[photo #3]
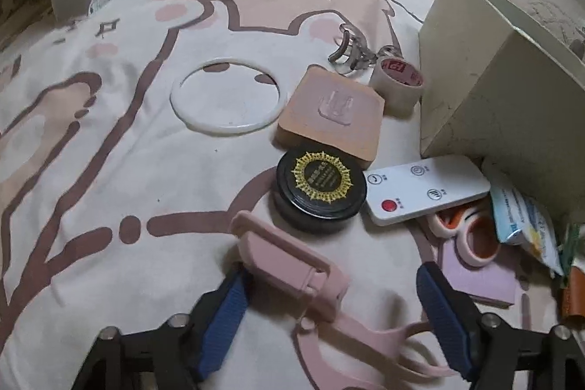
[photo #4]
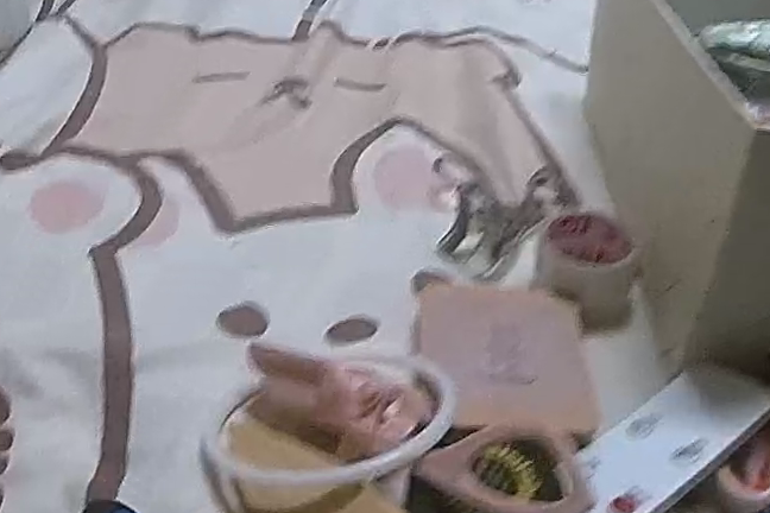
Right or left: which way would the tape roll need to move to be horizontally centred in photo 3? Left
